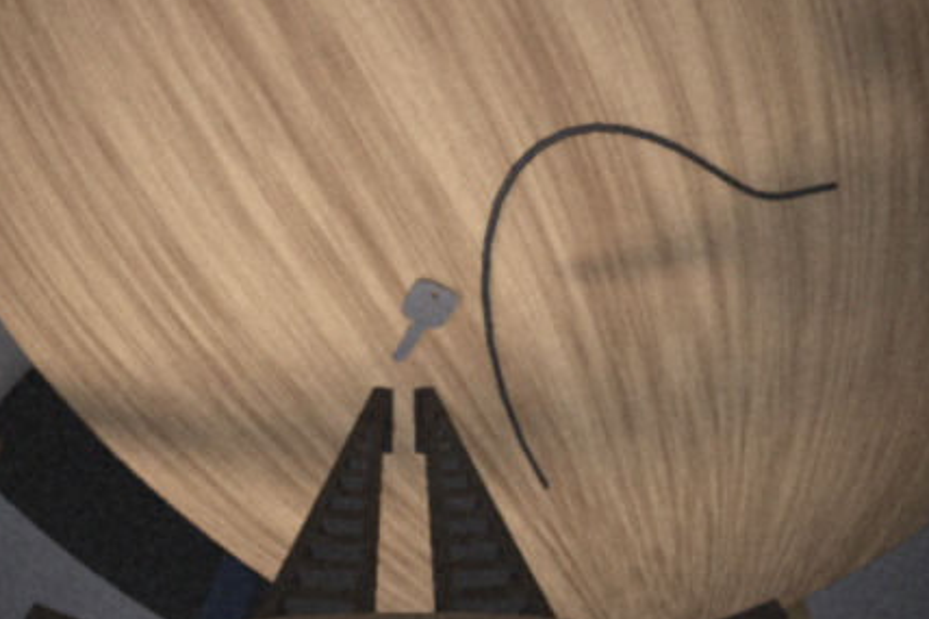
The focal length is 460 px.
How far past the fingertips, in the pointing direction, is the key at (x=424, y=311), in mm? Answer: 80 millimeters along the approach axis.
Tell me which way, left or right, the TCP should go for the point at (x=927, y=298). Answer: Hmm, right.
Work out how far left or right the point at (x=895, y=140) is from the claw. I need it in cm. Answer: 25.3 centimeters right, more or less.
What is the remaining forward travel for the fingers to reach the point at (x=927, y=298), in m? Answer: I'd say 0.039 meters.
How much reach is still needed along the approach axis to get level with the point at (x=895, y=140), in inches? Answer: 1.2 inches or so.
